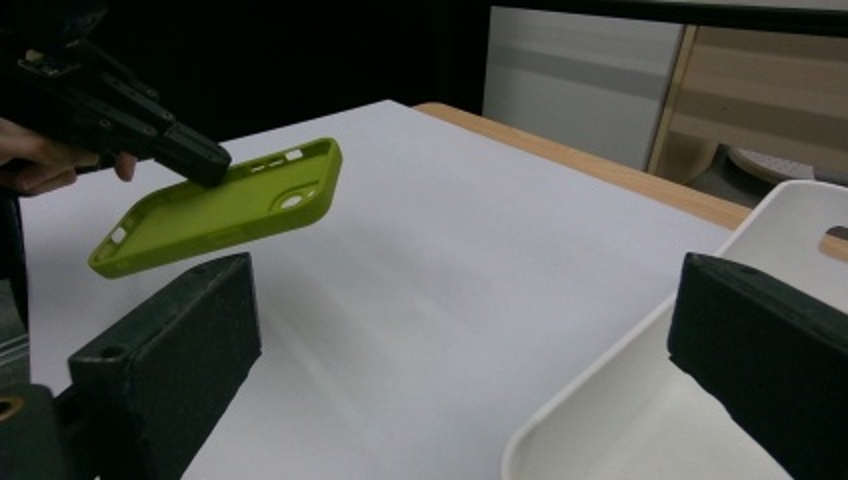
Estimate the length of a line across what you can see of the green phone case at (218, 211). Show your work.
Real size ≈ 15.4 cm
Endpoints: (95, 250), (339, 173)
Size in the image = √((339 − 95)² + (250 − 173)²) = 256 px
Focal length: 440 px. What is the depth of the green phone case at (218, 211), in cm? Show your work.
Distance from the camera = focal length × real size / size in the image = 440 × 15.4 / 256 = 26.5 cm
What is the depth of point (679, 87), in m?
1.311
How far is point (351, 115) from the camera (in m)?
0.671
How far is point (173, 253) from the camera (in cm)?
23.3
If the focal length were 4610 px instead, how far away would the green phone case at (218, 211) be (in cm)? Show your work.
Distance from the camera = focal length × real size / size in the image = 4610 × 15.4 / 256 = 277.3 cm
